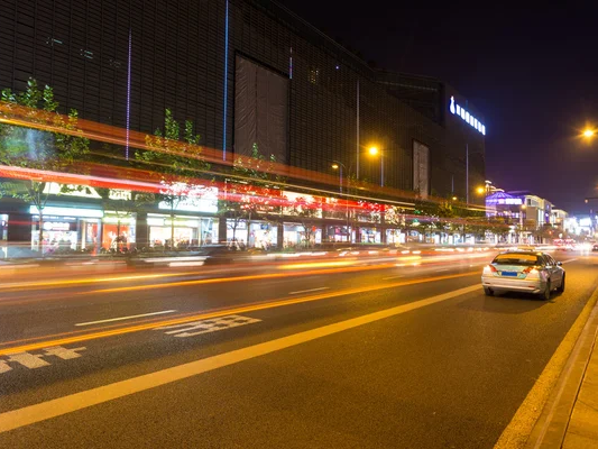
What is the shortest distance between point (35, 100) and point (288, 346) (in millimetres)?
25998

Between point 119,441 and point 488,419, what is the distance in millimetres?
3504

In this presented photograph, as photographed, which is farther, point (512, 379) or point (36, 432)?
point (512, 379)

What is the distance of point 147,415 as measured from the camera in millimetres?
4115

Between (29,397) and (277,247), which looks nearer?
(29,397)

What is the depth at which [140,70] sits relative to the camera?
37169 millimetres

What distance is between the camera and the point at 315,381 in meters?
5.18

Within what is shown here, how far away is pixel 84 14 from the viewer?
3354 centimetres

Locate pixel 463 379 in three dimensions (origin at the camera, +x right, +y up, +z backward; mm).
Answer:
(2135, -2010, -5316)

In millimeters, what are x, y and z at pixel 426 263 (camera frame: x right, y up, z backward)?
(9070, -2743, -29188)

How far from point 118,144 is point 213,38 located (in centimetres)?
1633

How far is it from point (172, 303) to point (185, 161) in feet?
79.1

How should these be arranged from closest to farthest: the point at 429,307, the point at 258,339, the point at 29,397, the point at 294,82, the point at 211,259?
the point at 29,397
the point at 258,339
the point at 429,307
the point at 211,259
the point at 294,82

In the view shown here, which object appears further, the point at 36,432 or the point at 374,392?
the point at 374,392

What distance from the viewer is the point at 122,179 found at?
108 feet

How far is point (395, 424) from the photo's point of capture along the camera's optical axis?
3.99 m

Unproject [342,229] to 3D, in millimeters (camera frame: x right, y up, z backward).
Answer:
(6259, -722, -59031)

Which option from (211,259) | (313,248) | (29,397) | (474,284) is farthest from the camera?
(313,248)

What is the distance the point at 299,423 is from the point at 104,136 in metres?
34.7

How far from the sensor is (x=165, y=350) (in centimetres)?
639

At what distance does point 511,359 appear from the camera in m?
6.22

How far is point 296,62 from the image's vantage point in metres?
52.7

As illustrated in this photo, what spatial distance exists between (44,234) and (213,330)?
2907 centimetres
